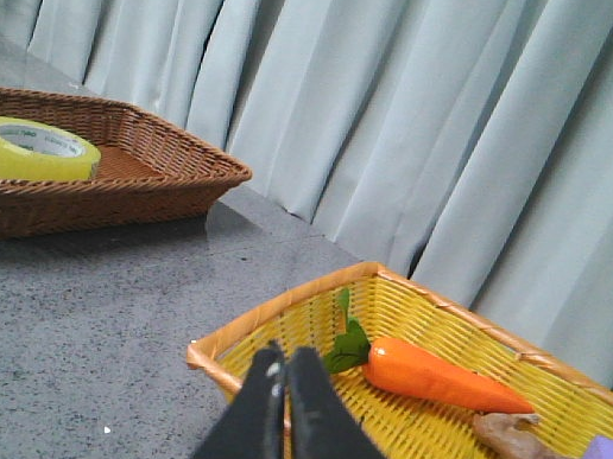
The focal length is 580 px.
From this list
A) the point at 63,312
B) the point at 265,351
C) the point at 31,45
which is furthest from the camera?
the point at 31,45

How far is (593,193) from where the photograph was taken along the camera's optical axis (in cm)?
61.4

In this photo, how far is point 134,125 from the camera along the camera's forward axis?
753 millimetres

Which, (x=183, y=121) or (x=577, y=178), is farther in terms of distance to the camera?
(x=183, y=121)

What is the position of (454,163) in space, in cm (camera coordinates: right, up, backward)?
(16.8, 7.6, -67.1)

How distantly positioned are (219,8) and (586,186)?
0.559m

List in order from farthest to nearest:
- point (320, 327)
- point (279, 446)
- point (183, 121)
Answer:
1. point (183, 121)
2. point (320, 327)
3. point (279, 446)

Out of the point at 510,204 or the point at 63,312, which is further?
the point at 510,204

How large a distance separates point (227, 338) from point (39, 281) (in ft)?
0.592

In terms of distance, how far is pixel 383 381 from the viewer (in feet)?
1.475

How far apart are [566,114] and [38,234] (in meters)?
0.531

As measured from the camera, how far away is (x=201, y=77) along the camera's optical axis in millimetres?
870

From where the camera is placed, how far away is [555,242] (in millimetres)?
644

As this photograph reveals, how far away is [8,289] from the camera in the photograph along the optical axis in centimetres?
41.4

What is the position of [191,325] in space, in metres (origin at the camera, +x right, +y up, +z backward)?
(-0.092, -0.077, -0.464)

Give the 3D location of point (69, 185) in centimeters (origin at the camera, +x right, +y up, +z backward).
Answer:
(-18.8, 3.5, -45.6)

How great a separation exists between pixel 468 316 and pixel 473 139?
0.780 ft

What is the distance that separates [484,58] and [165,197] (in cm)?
37.2

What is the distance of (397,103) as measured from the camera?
687 millimetres

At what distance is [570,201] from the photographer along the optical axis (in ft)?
2.083

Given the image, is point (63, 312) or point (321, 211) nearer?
point (63, 312)

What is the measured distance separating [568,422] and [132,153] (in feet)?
1.868

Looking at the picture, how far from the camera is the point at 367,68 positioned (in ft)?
2.436
